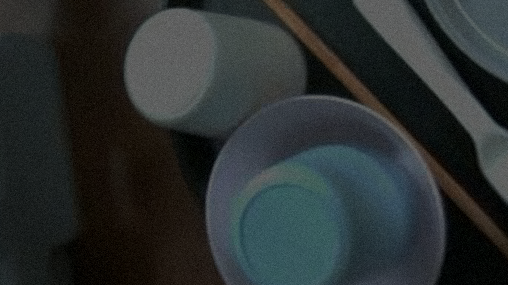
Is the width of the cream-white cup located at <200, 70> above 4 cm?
yes

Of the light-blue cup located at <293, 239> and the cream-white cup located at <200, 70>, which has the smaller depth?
the light-blue cup

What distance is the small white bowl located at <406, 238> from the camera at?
21.6 cm

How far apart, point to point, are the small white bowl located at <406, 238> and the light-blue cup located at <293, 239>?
6.0 cm

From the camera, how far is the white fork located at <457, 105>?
23.8 cm

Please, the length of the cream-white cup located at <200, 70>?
10.3 cm

